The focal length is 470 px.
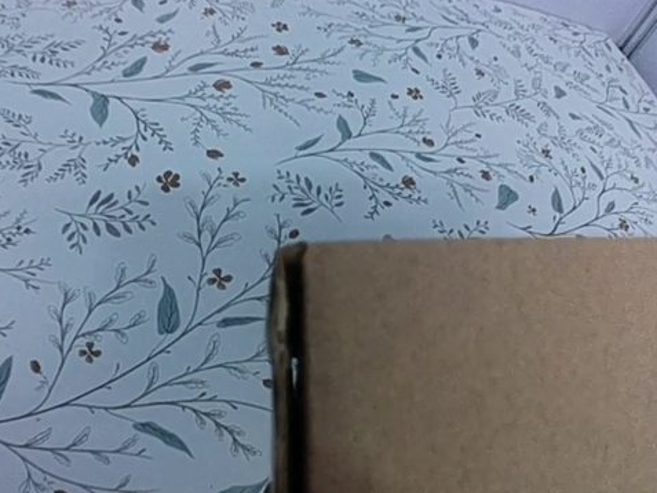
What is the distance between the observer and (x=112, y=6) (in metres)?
0.382

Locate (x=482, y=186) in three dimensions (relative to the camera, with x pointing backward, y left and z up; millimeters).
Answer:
(-369, -126, 49)

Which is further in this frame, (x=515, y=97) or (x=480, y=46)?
(x=480, y=46)

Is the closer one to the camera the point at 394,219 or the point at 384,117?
the point at 394,219

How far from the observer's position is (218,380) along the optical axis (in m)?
0.242

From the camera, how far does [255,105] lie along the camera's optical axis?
0.352 meters

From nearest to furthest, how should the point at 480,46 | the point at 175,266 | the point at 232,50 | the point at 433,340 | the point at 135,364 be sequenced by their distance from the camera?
the point at 433,340, the point at 135,364, the point at 175,266, the point at 232,50, the point at 480,46

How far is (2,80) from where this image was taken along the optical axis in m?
0.307

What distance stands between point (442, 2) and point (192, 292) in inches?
19.14

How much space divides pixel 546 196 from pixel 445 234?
0.128 m

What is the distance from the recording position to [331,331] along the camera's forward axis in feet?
0.167

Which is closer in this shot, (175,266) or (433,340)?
(433,340)

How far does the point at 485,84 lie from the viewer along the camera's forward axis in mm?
452

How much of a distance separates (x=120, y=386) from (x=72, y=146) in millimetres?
175

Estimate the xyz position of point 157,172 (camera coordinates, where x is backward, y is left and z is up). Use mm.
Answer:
(-299, 114, 50)

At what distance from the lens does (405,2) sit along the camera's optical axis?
19.84 inches

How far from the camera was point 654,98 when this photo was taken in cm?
59.8

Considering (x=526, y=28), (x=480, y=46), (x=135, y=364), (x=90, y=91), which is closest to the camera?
(x=135, y=364)

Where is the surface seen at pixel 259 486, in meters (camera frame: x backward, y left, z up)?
(-0.219, 0.034, -0.124)

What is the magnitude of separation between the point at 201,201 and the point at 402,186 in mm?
147

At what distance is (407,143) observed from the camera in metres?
0.371

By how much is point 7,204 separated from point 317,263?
0.293m

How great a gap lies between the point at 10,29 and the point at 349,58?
0.326 metres
